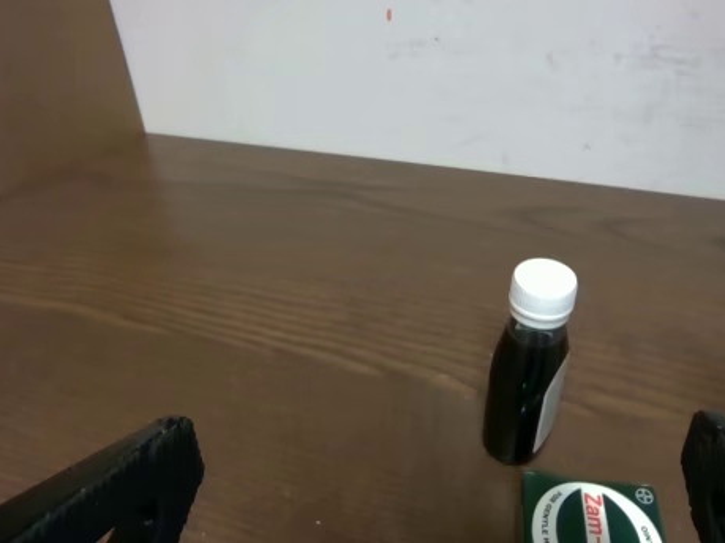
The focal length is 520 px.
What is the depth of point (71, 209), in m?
0.518
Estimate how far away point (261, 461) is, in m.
0.278
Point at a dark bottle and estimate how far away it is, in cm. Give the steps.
Pixel: (533, 348)
Edge pixels: (495, 354), (564, 369)
Span in the image = √((564 − 495)² + (369 − 354)²) = 71 px
Real span ≈ 3.4 cm
Depth = focal length × real span ÷ span in the image = 520 × 3.4 ÷ 71 = 24.9 cm
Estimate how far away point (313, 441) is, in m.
0.290
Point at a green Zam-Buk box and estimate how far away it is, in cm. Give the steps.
Pixel: (575, 512)
Edge pixels: (523, 506), (657, 506)
Span in the image = 657 − 523 = 134 px
Real span ≈ 6.2 cm
Depth = focal length × real span ÷ span in the image = 520 × 6.2 ÷ 134 = 24.1 cm
